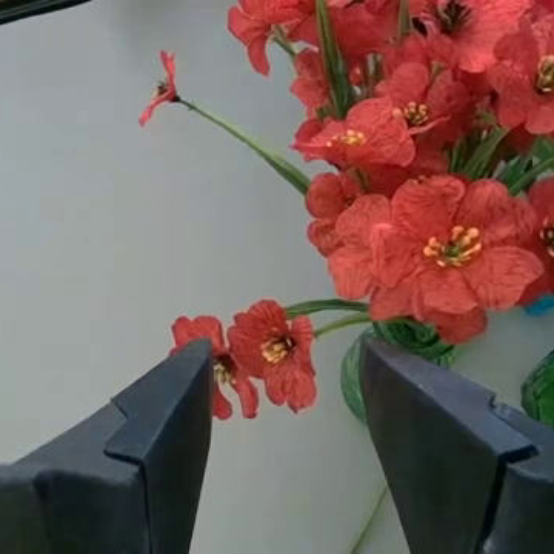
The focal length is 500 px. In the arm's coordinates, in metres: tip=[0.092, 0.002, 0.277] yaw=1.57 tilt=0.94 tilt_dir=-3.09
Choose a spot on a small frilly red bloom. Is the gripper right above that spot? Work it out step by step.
Small frilly red bloom: pixel (270, 353)
Where the gripper would land: (289, 538)
Offset right in the image ≈ -0.004 m
Offset up in the image ≈ 0.016 m
Image right, in the arm's axes = (cos(yaw), sin(yaw)) = (cos(1.57), sin(1.57)) = (0.001, 1.000)
Image up, in the arm's axes = (-sin(yaw), cos(yaw)) = (-1.000, 0.001)
Move = offset right * image right + offset up * image up = -0.004 * (0.001, 1.000) + 0.016 * (-1.000, 0.001) = (-0.016, -0.004) m
Target = tip + move = (0.092, 0.002) + (-0.016, -0.004) = (0.076, -0.002) m
Distance to move = sqrt((-0.016)^2 + (-0.004)^2) = 0.016 m
Lined up (within 0.02 m)? 0.016 < 0.02, so yes
